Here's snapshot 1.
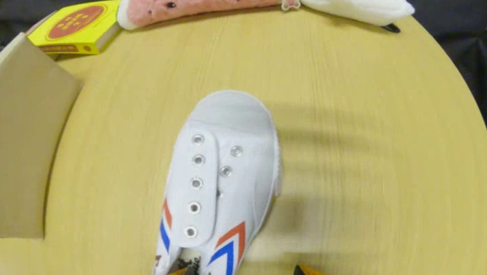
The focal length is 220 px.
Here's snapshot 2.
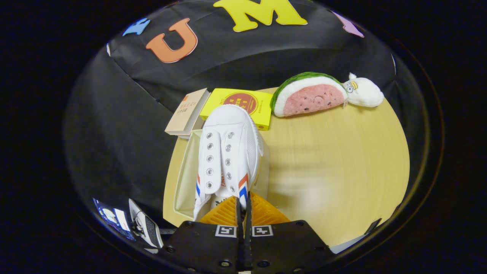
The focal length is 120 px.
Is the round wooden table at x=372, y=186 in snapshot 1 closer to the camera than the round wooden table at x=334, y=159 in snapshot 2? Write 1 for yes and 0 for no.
1
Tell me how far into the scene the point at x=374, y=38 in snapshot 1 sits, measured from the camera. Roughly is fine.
0.27 metres
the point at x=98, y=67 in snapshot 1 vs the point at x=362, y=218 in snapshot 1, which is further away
the point at x=98, y=67 in snapshot 1
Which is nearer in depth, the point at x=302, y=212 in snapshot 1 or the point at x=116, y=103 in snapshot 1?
the point at x=302, y=212 in snapshot 1
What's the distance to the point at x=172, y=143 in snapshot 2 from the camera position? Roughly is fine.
0.83 metres
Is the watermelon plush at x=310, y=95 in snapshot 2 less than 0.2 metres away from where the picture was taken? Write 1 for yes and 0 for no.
0
